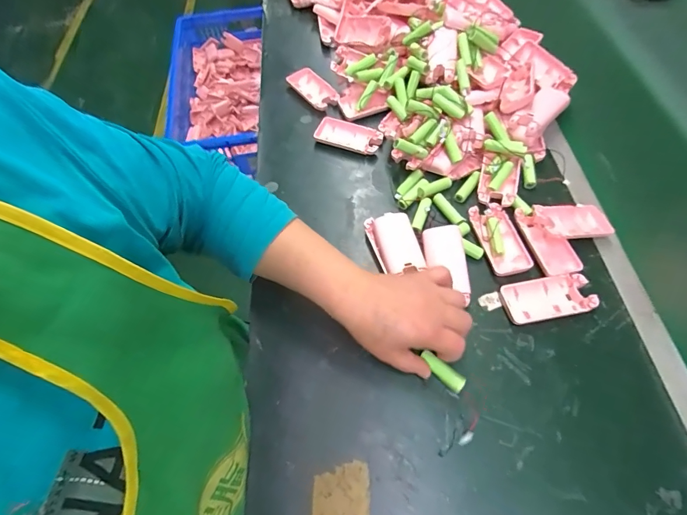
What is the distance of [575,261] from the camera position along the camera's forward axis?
1.419ft

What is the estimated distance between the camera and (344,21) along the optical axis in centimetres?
67.3

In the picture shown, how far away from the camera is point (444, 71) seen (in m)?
0.540

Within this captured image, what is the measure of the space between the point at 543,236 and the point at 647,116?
10.70 inches

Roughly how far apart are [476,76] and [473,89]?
19 millimetres

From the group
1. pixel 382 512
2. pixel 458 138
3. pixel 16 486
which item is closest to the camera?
pixel 16 486

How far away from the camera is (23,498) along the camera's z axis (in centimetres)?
18.2

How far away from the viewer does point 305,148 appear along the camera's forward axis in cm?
56.9

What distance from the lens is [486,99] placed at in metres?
0.524

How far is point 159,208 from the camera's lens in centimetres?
30.5

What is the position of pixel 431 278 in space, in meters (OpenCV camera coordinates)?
(0.088, 0.021, 0.379)

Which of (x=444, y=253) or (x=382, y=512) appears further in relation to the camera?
(x=444, y=253)

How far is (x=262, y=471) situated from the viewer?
0.347 metres

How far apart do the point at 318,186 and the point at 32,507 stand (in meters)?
0.424

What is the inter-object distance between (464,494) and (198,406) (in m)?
0.247

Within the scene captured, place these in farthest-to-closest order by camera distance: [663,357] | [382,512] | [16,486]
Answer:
[663,357], [382,512], [16,486]

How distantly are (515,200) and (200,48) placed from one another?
142.0cm

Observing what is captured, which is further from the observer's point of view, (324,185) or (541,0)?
(541,0)

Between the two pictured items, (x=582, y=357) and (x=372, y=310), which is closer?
(x=372, y=310)

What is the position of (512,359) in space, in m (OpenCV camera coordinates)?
(0.176, 0.106, 0.396)

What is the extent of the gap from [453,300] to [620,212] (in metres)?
0.329

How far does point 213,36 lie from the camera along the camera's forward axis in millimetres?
1443

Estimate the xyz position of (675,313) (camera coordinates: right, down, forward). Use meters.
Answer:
(0.399, 0.067, 0.457)
